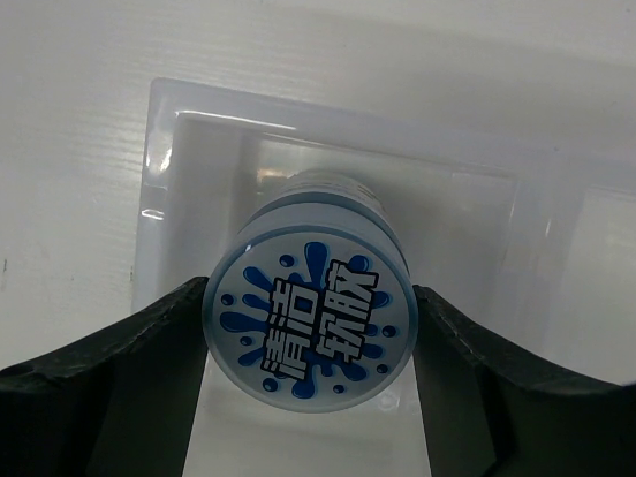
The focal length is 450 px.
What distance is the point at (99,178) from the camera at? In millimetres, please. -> 217
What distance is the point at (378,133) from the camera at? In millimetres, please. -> 205
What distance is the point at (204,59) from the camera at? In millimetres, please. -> 205
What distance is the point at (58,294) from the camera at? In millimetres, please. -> 228
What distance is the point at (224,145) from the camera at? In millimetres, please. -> 210
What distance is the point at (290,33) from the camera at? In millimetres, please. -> 201
